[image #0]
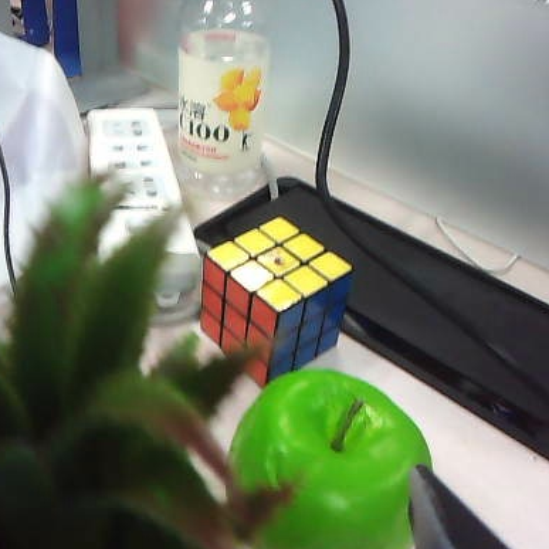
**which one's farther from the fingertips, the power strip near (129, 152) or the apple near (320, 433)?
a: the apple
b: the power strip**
b

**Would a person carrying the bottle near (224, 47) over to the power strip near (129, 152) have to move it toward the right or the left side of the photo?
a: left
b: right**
a

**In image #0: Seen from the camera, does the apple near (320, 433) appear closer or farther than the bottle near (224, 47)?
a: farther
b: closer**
b

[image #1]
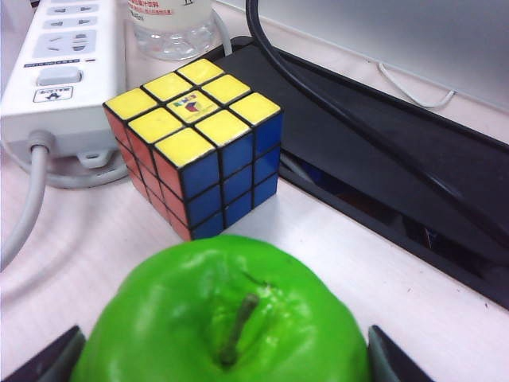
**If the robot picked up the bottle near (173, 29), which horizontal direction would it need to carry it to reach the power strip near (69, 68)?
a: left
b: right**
a

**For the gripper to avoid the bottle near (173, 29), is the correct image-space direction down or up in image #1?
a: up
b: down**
b

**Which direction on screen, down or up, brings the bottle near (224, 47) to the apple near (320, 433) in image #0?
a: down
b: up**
a

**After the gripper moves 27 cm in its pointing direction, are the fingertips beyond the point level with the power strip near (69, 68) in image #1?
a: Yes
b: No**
a

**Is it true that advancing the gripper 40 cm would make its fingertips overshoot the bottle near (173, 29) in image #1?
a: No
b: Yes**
b

